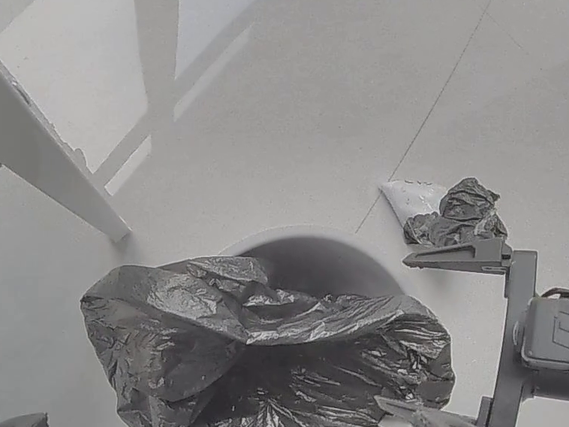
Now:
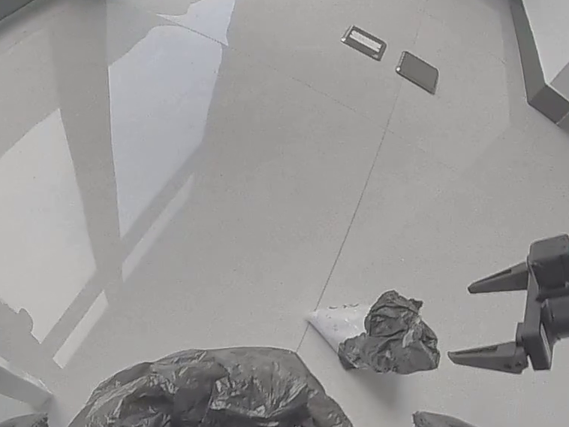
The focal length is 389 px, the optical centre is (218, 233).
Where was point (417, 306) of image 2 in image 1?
[494, 198]
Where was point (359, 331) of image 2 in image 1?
[431, 209]
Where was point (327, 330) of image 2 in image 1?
[398, 202]
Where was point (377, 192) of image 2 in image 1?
[465, 75]
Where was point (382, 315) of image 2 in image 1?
[458, 199]
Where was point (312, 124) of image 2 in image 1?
out of view
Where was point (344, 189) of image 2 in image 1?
[434, 65]
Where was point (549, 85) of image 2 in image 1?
out of view
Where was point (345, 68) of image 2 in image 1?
out of view
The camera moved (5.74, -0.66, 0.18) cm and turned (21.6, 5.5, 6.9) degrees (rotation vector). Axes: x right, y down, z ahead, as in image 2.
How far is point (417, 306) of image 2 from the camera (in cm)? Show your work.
In image 1: (494, 198)
Lens distortion: too large to triangulate
Depth by eye ≈ 44.1 cm
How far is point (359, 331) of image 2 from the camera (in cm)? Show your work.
In image 1: (431, 209)
Lens distortion: too large to triangulate
Depth by eye ≈ 48.9 cm
